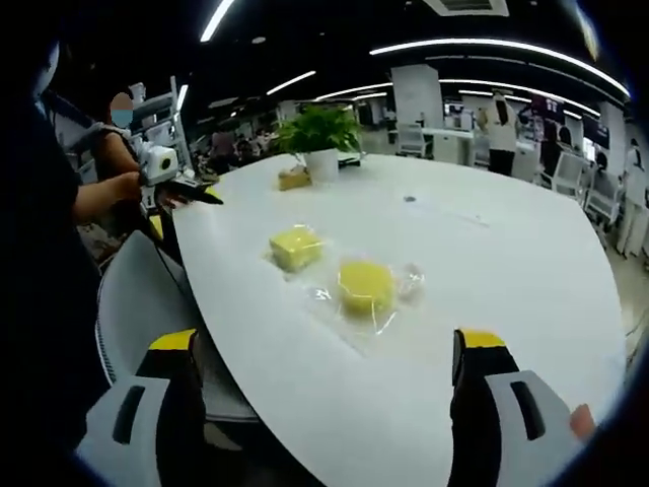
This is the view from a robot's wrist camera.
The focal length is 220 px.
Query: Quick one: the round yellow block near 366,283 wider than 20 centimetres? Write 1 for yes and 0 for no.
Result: 0
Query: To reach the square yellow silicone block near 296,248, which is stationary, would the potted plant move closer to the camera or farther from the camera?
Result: Closer.
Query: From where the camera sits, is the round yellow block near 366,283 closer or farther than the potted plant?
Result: Closer.
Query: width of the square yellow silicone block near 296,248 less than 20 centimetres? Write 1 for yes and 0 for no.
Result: 1
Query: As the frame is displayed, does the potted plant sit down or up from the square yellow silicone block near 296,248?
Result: Up.
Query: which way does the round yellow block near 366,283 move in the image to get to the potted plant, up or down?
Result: Up.
